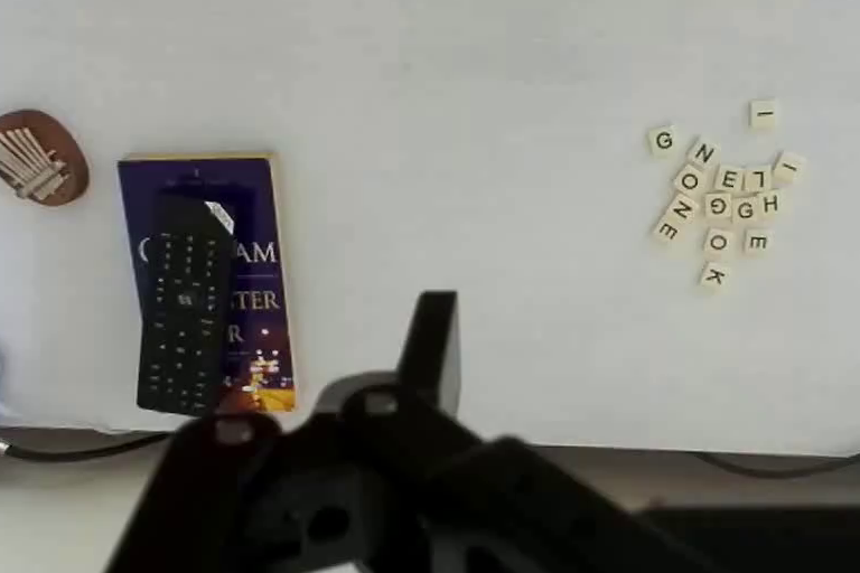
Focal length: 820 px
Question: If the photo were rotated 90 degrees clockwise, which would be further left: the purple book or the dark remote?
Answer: the dark remote

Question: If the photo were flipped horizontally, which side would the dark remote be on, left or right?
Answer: right

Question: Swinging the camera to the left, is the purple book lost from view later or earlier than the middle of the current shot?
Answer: later

